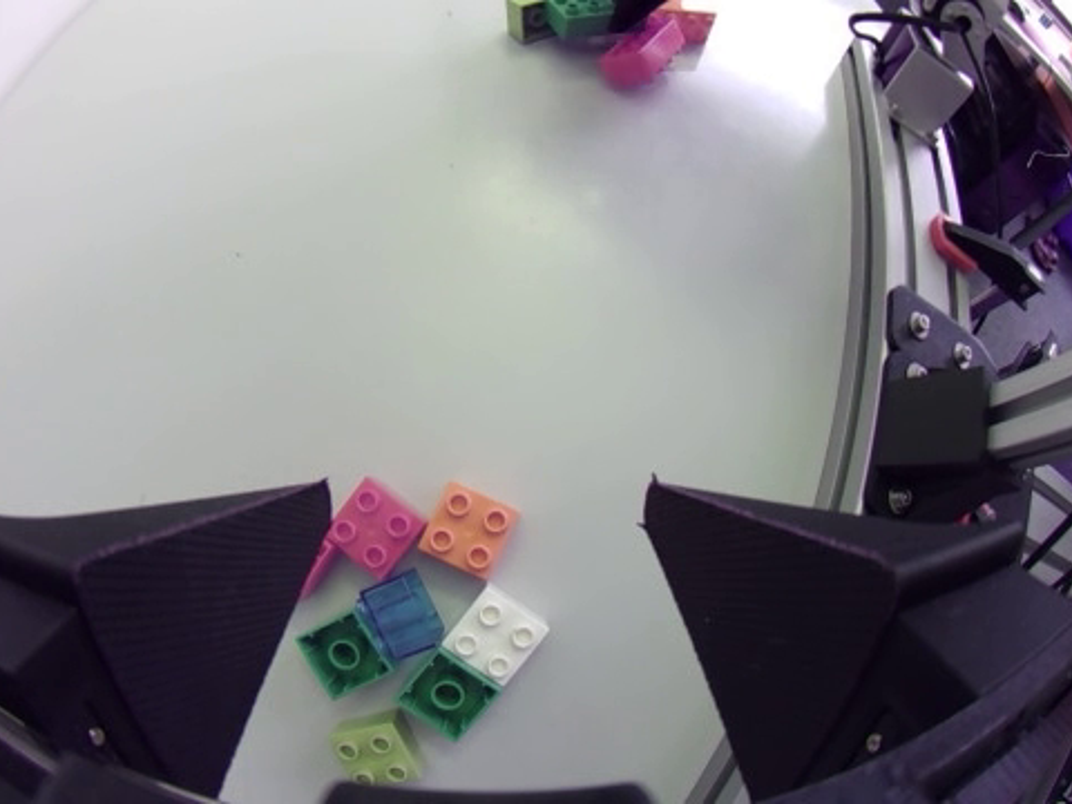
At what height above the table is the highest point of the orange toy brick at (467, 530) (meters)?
0.023 m
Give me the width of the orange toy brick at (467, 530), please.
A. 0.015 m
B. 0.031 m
B
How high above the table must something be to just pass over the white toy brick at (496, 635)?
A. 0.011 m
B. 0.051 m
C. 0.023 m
C
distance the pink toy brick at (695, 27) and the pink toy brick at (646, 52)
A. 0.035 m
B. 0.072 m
B
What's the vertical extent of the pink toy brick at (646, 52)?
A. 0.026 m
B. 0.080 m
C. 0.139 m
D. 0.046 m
A
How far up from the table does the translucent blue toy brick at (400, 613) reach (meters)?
0.030 m
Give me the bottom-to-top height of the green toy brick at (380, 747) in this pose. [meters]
0.024 m
